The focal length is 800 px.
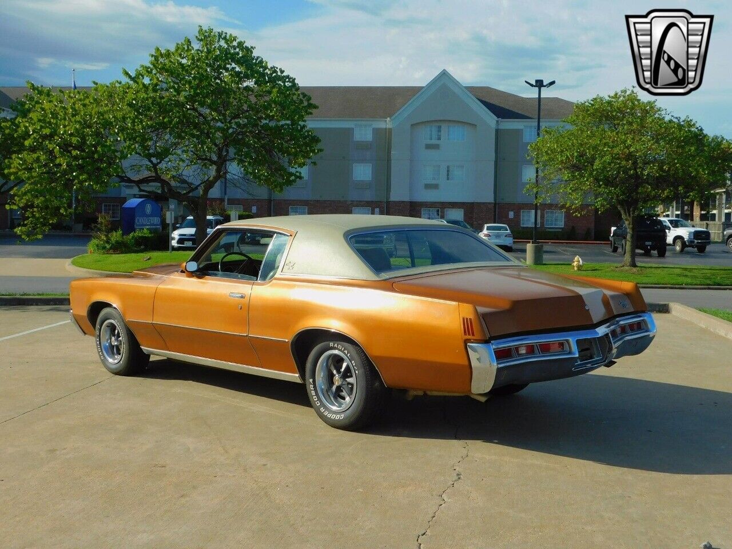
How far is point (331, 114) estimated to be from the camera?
59.2 metres

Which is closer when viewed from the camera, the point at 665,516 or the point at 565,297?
the point at 665,516

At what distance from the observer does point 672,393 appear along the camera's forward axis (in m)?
7.22

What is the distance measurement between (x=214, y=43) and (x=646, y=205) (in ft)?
47.3

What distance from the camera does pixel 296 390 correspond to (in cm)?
730

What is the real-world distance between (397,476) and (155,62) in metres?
22.5

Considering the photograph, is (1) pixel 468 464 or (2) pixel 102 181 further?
(2) pixel 102 181

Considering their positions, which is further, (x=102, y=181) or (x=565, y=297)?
(x=102, y=181)

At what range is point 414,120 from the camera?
57.7 metres

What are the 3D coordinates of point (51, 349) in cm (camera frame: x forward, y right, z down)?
(947, -372, 89)

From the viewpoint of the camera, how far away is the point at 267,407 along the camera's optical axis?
6.66 metres

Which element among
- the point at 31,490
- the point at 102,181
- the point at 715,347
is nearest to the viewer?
the point at 31,490

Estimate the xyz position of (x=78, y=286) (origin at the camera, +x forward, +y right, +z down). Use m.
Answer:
(8.26, -2.97, 0.12)

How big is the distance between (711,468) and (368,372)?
2.29 m

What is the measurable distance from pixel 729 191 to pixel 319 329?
7600 cm

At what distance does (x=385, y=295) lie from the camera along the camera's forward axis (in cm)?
554

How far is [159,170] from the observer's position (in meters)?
26.1

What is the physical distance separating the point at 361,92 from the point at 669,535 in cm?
5997

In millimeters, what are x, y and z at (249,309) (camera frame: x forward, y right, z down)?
(6465, -940, 284)

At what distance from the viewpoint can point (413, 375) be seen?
5.38 metres

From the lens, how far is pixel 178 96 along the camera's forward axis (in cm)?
2475

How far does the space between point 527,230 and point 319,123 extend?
55.9ft

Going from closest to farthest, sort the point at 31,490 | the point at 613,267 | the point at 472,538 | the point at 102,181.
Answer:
the point at 472,538, the point at 31,490, the point at 102,181, the point at 613,267
